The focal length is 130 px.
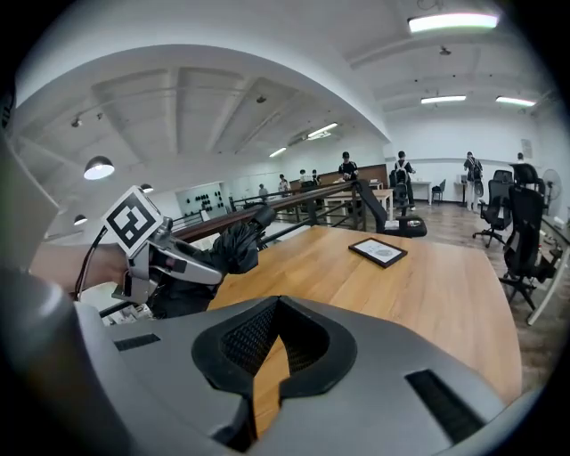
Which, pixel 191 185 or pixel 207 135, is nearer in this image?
pixel 207 135

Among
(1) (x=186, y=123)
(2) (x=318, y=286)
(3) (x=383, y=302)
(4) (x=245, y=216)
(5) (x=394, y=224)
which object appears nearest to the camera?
(3) (x=383, y=302)

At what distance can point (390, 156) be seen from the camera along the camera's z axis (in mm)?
3859

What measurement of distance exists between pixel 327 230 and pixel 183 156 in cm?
701.1

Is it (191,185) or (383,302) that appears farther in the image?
(191,185)

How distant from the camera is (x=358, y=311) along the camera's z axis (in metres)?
0.283

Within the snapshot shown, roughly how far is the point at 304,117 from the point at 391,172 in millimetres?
3711

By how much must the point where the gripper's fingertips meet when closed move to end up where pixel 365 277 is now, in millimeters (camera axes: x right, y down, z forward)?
(271, 107, 279)

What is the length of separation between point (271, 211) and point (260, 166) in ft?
22.904

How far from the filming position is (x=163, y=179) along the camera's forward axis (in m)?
4.478

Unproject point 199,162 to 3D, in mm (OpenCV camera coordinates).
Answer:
(-3897, -3044, 5274)

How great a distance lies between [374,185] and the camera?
4361 millimetres

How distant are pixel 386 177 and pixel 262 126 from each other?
4.954m

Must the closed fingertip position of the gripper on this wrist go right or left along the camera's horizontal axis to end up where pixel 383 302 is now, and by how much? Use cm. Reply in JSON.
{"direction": "right", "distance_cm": 26.5}

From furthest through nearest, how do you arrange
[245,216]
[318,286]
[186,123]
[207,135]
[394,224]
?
[207,135], [186,123], [394,224], [245,216], [318,286]

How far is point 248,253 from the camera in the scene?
0.234 meters

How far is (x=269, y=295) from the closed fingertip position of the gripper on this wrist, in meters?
0.348

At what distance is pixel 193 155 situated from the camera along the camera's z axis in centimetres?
504.7

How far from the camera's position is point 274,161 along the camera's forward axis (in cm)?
653.6

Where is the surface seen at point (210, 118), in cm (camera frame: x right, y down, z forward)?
(-225.6, -335.8, 314.8)

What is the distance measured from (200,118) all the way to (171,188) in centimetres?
343.5

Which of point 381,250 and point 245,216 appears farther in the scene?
point 245,216

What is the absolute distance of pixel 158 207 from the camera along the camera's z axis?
4.607 m

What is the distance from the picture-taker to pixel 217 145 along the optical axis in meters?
4.859

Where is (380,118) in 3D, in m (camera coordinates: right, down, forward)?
(2.726, -3.097, 2.688)

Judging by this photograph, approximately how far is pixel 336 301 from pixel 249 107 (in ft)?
15.040

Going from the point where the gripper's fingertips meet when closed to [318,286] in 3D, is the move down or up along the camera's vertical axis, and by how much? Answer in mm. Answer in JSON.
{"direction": "down", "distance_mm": 133}
